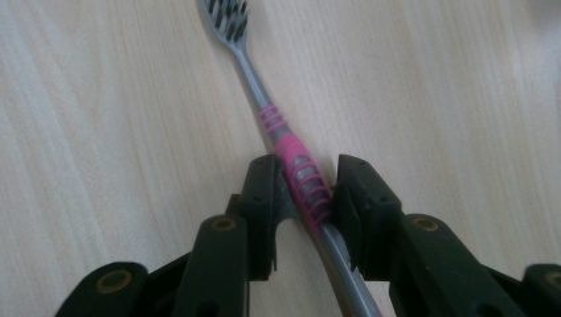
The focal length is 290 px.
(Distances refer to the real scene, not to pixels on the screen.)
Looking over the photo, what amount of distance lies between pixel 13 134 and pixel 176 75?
0.065m

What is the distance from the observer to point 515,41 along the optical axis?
0.406 ft

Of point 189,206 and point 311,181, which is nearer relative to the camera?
point 311,181

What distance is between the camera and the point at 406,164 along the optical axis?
0.120 meters

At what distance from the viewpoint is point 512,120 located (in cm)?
12.4

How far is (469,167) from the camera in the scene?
0.122 metres

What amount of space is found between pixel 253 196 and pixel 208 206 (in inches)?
1.90

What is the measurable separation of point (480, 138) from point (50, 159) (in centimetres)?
17.5

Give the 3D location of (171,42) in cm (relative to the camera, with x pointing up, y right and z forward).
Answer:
(4.6, -4.3, 11.3)

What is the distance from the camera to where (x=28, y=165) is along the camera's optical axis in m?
0.109

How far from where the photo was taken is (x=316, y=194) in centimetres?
9.2

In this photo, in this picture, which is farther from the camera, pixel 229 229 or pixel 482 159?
pixel 482 159

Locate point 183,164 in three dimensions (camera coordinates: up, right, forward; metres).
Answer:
(-0.002, -0.038, 0.113)

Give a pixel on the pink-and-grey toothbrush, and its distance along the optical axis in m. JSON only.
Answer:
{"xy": [291, 159], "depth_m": 0.093}

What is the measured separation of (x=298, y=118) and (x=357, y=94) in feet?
0.088

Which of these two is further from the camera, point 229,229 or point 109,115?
point 109,115

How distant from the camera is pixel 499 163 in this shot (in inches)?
4.85

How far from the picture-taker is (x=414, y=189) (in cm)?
12.0
